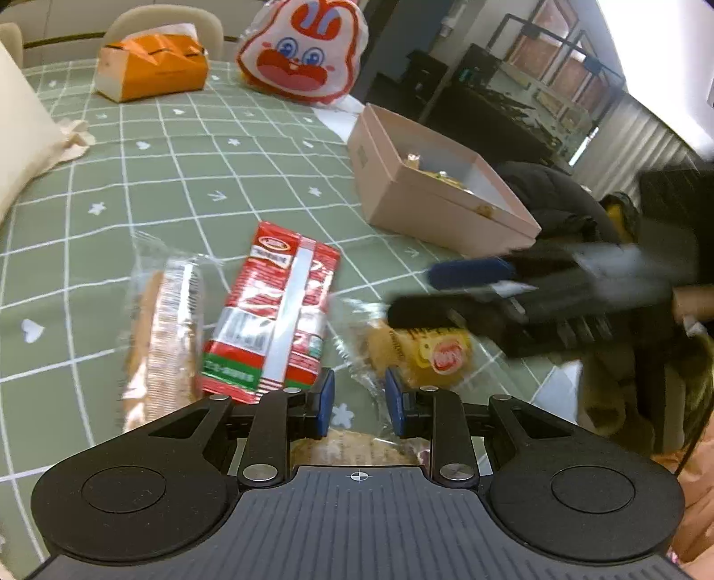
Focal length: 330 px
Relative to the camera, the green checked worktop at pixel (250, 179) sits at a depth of 27.0 centimetres.
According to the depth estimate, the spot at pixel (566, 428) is 6.9 centimetres from the camera.
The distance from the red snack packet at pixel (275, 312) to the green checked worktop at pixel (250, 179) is 15.4 centimetres.
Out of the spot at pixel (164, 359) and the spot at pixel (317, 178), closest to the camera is the spot at pixel (164, 359).
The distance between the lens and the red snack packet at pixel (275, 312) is 17.7 centimetres.
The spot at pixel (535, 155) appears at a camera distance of 160.7 centimetres.
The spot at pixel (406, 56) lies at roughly 195.7 centimetres from the camera.
